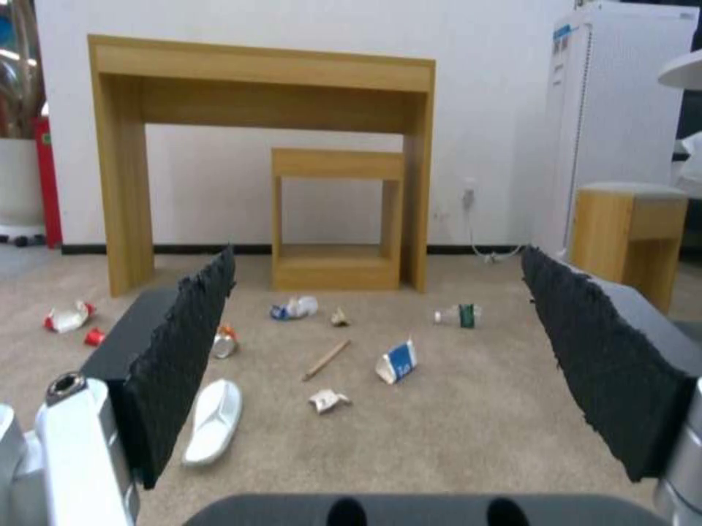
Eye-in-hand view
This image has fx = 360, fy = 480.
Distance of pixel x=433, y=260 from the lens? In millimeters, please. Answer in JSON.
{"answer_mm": 2160}

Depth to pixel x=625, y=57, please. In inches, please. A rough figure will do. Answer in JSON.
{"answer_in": 65}

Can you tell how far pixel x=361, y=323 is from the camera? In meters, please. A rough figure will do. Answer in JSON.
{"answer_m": 1.32}

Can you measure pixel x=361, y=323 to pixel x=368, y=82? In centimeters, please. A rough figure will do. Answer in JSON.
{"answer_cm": 75}

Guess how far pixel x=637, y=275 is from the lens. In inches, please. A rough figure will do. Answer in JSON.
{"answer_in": 61}

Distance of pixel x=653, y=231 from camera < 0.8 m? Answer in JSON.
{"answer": false}

